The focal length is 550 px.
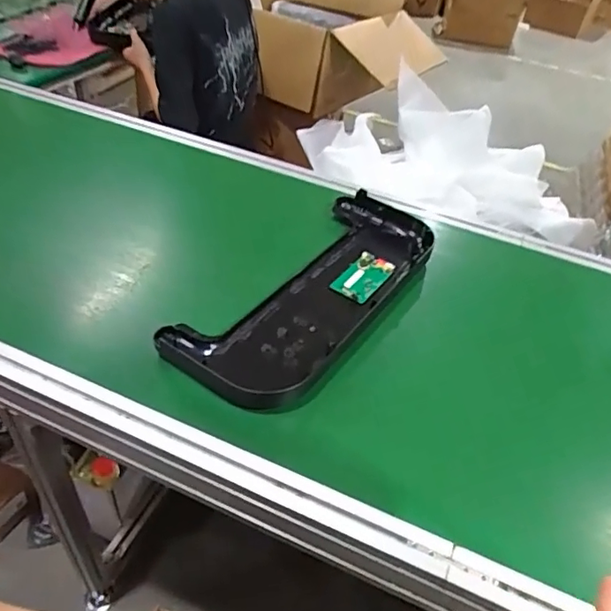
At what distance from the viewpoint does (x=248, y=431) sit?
689 mm

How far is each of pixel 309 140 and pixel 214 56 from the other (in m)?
0.366

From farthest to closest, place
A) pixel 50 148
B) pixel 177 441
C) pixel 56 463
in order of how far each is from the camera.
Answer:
1. pixel 50 148
2. pixel 56 463
3. pixel 177 441

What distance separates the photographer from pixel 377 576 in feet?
1.939

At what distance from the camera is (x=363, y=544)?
56.6 cm

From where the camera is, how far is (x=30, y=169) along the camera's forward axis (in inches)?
54.16

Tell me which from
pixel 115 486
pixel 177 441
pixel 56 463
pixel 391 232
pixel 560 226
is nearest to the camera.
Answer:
pixel 177 441

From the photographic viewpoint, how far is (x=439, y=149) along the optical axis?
1.503 m

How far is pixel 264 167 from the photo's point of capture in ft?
3.734

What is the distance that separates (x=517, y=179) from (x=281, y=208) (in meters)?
0.636

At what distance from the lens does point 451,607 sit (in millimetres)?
569

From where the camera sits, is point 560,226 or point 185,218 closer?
point 185,218

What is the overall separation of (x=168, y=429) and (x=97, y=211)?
0.954 m

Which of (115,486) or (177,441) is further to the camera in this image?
(115,486)

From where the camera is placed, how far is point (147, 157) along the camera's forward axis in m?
1.247

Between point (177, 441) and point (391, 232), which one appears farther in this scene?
point (391, 232)

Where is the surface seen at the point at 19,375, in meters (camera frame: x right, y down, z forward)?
(-0.355, 0.087, 0.678)

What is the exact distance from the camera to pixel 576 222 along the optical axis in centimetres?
150.2

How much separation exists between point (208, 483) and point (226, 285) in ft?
2.834

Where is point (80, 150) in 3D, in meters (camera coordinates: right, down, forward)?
(-0.541, -0.373, 1.315)

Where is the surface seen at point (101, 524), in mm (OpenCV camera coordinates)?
(-451, 486, 1210)

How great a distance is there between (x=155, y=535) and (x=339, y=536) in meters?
0.816

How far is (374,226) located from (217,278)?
560 millimetres
